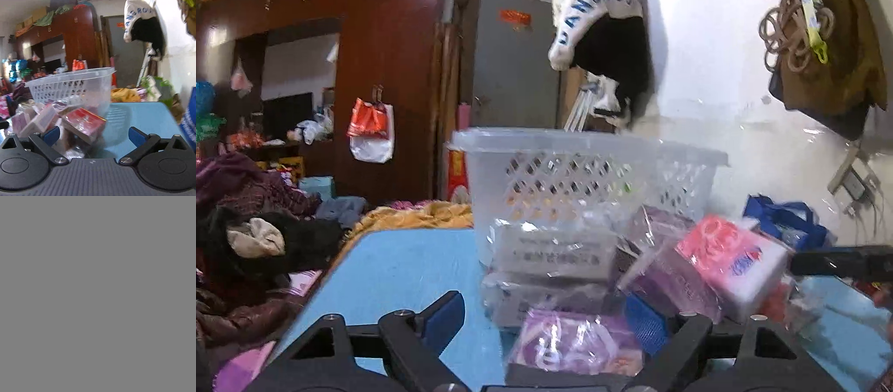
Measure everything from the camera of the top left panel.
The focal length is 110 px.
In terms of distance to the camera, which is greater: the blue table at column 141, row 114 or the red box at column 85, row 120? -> The blue table is the more distant one.
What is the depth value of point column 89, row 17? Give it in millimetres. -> About 2111mm.
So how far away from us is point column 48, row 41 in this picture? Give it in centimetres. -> Somewhere near 265.2cm.
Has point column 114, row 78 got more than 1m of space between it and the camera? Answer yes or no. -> yes
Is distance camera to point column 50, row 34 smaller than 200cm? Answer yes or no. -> no
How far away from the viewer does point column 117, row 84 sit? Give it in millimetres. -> I'd say 2769mm.
